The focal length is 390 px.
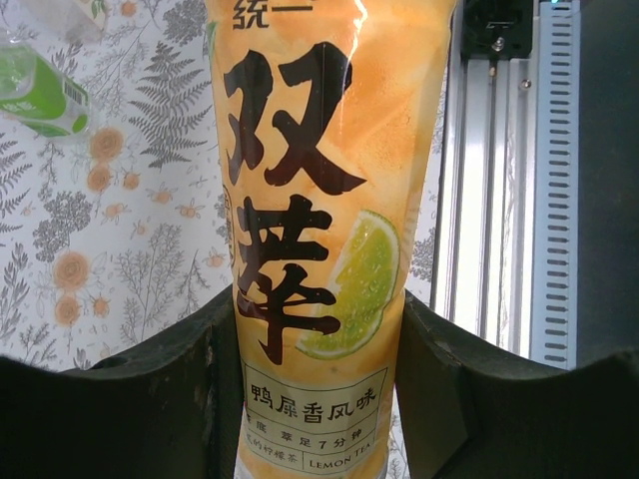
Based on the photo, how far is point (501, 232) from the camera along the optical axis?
38.1cm

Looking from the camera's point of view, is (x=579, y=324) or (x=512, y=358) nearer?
(x=512, y=358)

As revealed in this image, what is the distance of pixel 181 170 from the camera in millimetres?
427

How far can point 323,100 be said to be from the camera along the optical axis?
0.251 ft

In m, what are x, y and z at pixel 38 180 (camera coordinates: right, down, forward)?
(-0.318, -0.069, 0.444)

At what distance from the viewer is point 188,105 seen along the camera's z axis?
0.440 m

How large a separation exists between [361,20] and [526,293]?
1.199 ft

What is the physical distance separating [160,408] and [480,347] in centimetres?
6.5

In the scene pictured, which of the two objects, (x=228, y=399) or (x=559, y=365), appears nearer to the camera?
(x=228, y=399)

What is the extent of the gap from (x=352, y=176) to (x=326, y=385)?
57 mm

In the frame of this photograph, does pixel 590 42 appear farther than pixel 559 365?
Yes

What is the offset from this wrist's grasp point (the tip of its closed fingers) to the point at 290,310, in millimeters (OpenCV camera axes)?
(-8, -1, -53)

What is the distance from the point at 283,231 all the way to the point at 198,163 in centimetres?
36.8

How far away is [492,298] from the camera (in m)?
0.371

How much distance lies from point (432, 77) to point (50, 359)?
470mm

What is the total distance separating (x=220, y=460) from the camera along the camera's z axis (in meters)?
0.103

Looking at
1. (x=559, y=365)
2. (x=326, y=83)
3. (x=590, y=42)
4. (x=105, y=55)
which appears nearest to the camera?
(x=326, y=83)

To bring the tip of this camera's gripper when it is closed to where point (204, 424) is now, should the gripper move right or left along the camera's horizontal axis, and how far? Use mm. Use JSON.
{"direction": "left", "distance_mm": 27}

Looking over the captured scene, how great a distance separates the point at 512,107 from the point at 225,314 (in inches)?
15.88

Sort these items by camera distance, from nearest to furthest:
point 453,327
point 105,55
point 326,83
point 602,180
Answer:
1. point 326,83
2. point 453,327
3. point 602,180
4. point 105,55

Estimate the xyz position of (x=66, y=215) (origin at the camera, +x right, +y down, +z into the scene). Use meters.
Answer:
(-0.278, -0.028, 0.432)

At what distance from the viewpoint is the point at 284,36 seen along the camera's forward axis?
74 mm

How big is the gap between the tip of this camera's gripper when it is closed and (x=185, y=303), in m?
0.289

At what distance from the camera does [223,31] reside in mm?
81

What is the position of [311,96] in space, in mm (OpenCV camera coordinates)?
(-1, -28, 77)

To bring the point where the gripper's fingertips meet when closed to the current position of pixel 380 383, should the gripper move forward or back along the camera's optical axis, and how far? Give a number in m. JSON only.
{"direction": "back", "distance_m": 0.036}

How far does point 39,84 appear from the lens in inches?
14.11
